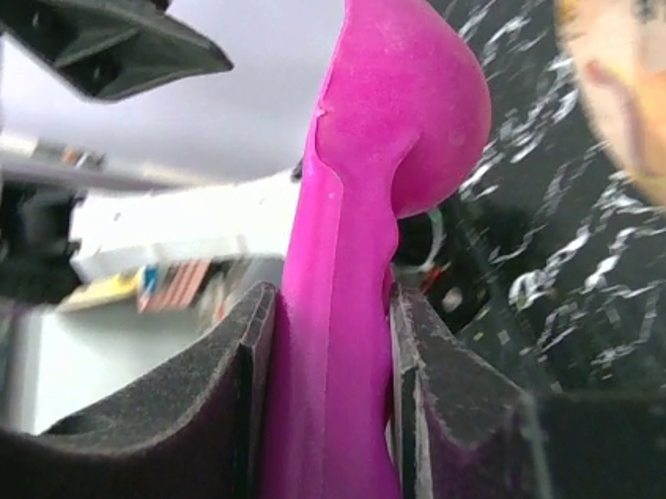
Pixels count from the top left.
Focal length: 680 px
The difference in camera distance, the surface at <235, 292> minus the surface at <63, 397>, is -139 cm.
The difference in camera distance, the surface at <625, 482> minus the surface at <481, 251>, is -57 cm.
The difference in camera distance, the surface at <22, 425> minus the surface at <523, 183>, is 178 cm.
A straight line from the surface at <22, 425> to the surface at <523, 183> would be 224 cm long.
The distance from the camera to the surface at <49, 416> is 242 cm.
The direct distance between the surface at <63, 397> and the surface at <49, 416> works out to 9 cm.
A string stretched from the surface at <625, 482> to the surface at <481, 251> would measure 59 cm.
